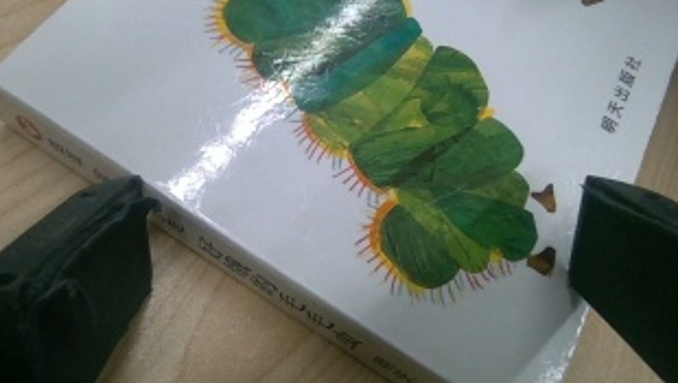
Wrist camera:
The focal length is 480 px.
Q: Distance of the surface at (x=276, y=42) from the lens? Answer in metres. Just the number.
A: 0.101
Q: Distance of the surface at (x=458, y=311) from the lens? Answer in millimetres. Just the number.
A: 91
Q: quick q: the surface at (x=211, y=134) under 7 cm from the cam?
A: no
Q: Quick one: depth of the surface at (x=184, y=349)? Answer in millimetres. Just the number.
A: 95
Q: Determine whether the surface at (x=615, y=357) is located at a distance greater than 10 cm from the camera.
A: yes
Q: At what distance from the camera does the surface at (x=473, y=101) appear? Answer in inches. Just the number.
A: 4.2
